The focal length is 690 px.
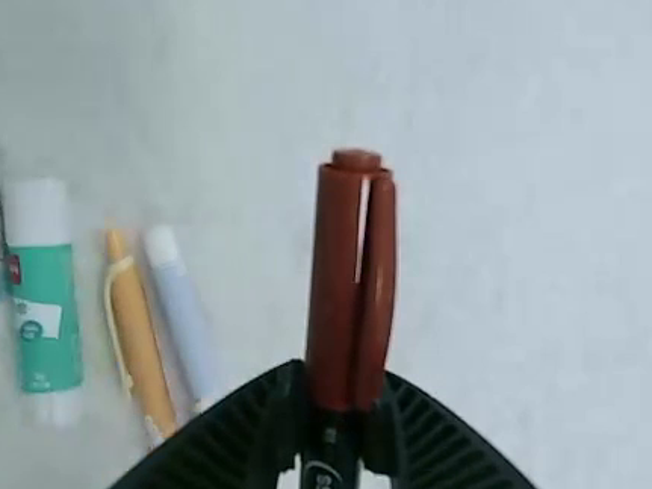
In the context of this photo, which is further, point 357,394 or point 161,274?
point 161,274

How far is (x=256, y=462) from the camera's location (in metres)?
0.105

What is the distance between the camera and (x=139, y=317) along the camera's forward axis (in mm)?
244

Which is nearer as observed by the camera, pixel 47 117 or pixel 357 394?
pixel 357 394

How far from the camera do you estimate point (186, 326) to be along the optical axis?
246mm

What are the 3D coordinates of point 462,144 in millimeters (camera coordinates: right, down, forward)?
(49, -36, 250)

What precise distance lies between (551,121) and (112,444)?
200mm

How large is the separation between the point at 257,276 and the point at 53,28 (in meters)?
0.109

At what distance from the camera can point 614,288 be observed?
0.259m

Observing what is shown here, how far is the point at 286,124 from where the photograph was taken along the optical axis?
0.805ft

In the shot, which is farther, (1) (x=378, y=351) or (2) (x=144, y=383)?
(2) (x=144, y=383)

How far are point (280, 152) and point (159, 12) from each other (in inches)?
2.42

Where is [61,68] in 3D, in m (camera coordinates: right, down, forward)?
(-0.090, -0.060, 0.239)

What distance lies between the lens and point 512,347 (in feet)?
0.852

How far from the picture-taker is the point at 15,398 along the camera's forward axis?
250mm

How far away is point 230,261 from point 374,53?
0.090 meters

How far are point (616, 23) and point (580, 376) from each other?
131mm

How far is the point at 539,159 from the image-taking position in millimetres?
252

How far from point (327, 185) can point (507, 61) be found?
15.4cm

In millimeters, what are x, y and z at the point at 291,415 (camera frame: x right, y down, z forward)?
(-6, 31, 122)

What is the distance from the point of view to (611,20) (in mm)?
248
